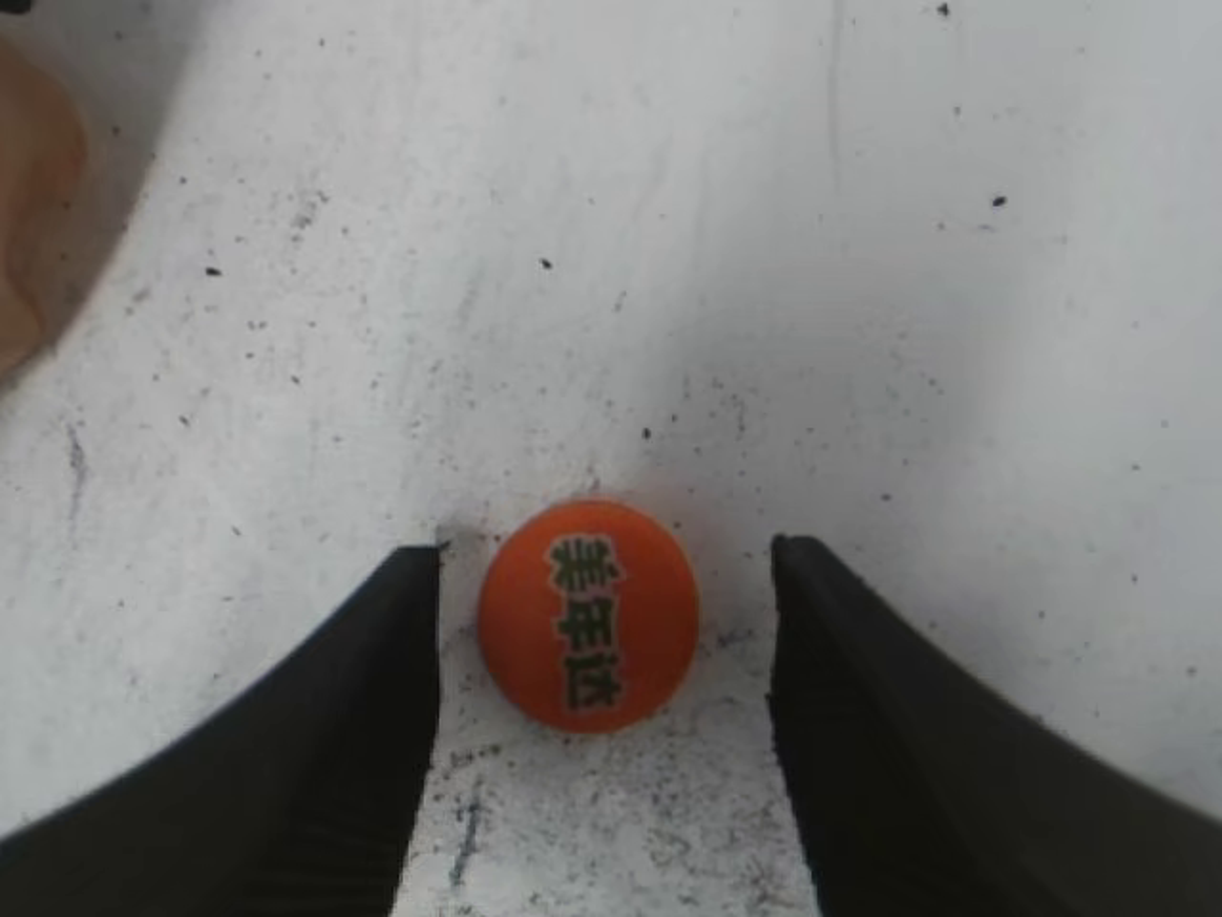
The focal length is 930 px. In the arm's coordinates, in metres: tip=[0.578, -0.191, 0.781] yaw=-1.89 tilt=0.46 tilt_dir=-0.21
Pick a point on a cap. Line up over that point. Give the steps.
Cap: pixel (587, 614)
Where the gripper would land: (606, 619)
Error right in the picture ≈ -0.003 m
Error up in the picture ≈ 0.001 m
Picture right, in the arm's axes = (cos(yaw), sin(yaw)) = (cos(-1.89), sin(-1.89)) = (-0.314, -0.949)
Picture up, in the arm's axes = (-sin(yaw), cos(yaw)) = (0.949, -0.314)
Move = error right · picture right + error up · picture up = -0.003 · (-0.314, -0.949) + 0.001 · (0.949, -0.314) = (0.002, 0.003) m
Goal = tip + move = (0.578, -0.191) + (0.002, 0.003) = (0.580, -0.188) m
Length of the move = √(0.002² + 0.003²) = 0.004 m
Lined up before the move (within 0.02 m)? 0.004 < 0.02, so yes
